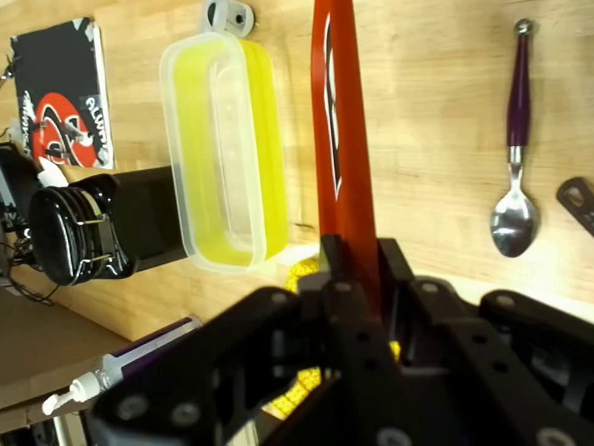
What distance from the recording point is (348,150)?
150 mm

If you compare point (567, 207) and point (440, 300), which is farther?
point (567, 207)

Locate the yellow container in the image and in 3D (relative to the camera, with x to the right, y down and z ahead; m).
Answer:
[269, 142], at (-0.027, -0.078, 0.439)

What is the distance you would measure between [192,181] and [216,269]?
10.1 cm

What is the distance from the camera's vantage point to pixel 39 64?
0.750 m

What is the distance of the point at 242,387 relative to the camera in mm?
104

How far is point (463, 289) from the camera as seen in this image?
39.2 cm

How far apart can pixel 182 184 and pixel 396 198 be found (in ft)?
0.749

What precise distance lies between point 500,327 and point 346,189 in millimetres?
61

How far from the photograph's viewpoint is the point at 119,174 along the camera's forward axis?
1.667 ft

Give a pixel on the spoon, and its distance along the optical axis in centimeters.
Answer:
(517, 134), 33.0 centimeters

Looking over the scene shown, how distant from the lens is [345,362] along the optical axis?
9.1 centimetres

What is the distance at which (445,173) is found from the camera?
379 millimetres

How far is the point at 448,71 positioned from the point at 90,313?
0.728 m

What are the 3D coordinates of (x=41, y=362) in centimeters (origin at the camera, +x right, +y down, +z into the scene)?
(-37.8, 20.5, 65.8)

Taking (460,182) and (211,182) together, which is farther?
(211,182)

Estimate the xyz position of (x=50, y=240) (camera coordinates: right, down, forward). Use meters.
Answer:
(-0.258, 0.018, 0.466)

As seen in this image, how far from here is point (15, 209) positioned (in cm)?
78.8

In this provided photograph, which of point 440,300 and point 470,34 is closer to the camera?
point 440,300
